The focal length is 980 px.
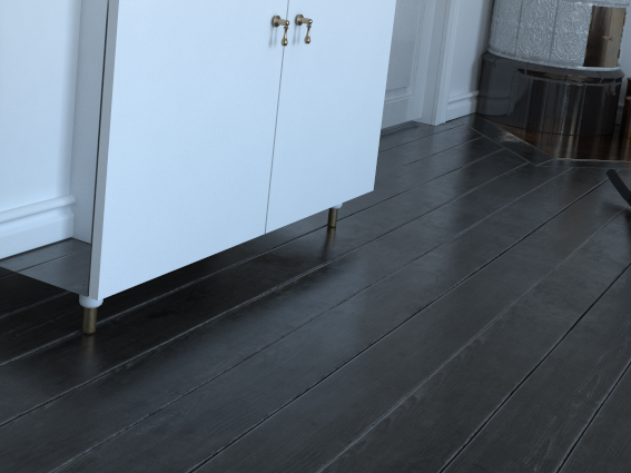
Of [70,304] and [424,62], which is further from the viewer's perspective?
[424,62]

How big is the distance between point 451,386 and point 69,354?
788 mm

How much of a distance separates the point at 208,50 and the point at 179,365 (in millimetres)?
670

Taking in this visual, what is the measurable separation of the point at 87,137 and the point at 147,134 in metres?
0.13

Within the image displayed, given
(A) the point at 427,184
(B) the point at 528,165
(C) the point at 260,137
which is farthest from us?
(B) the point at 528,165

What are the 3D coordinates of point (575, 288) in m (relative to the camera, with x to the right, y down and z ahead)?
(0.73, 0.15, 2.74)

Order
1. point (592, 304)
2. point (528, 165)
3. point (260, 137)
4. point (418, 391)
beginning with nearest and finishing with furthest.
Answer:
1. point (418, 391)
2. point (260, 137)
3. point (592, 304)
4. point (528, 165)

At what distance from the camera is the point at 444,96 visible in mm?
4757

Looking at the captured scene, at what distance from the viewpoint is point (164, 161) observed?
6.95 feet

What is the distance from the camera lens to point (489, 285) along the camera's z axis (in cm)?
270

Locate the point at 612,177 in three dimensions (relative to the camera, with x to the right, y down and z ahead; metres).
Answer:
(1.16, -0.23, 3.77)

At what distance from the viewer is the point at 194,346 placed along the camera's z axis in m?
2.18

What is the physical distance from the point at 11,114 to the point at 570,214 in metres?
2.08

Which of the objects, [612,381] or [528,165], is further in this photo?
[528,165]

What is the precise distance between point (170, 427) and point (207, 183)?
2.05 ft

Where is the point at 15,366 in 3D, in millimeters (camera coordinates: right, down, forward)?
(-584, 248, 2030)

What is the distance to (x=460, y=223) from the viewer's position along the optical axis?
3229mm

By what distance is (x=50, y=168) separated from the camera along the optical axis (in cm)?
205

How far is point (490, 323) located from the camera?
2.45 metres

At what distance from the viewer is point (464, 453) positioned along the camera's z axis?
6.09 ft

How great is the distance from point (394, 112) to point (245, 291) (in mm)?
2175

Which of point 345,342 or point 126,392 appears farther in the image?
point 345,342

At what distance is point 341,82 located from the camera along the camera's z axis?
8.86 feet
